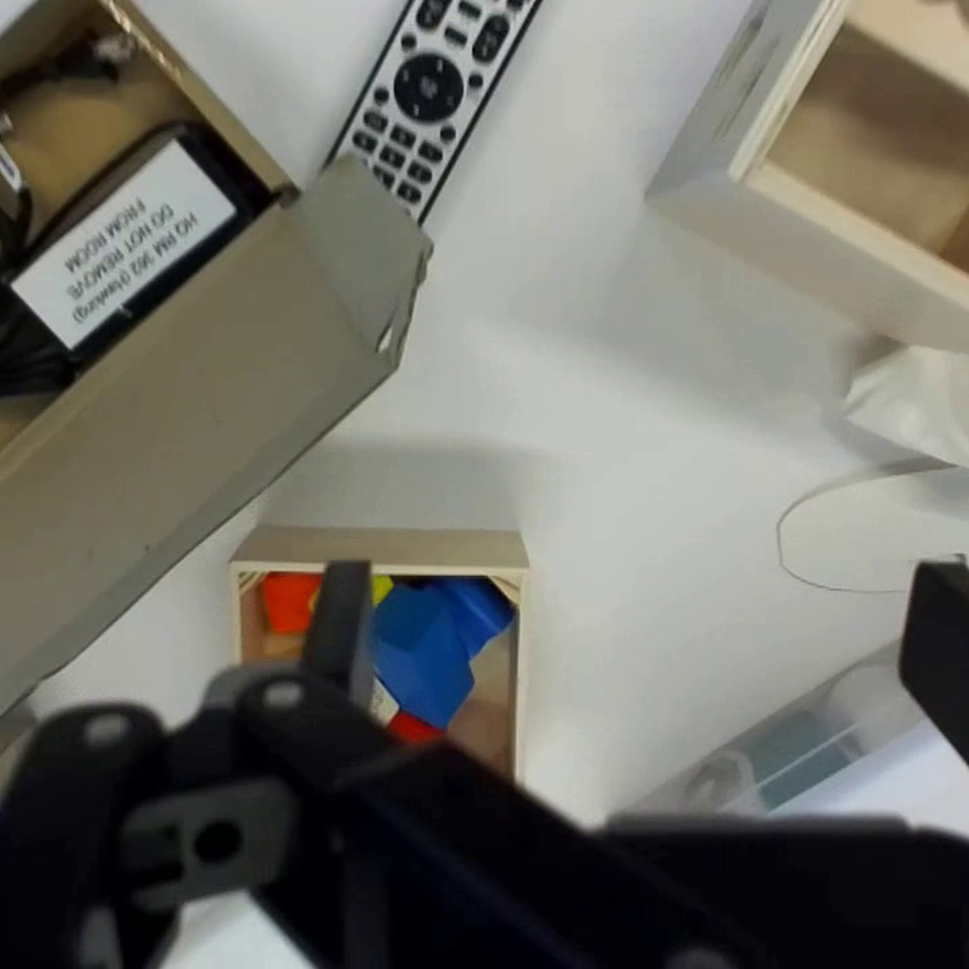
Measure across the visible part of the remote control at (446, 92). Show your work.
True size ≈ 5.2 cm
Edge pixels: (380, 58), (483, 112)
Size in pixels = sqrt((483 - 380)^2 + (112 - 58)^2) = 116 px
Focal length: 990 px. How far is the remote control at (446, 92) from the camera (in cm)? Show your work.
Distance = focal length * true size / size in pixels = 990 * 5.2 / 116 = 44.4 cm
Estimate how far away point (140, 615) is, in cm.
49.5
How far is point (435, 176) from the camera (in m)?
0.438
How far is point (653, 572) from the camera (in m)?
0.495
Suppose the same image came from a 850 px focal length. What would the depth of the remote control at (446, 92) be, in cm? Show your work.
Distance = focal length * true size / size in pixels = 850 * 5.2 / 116 = 38.1 cm
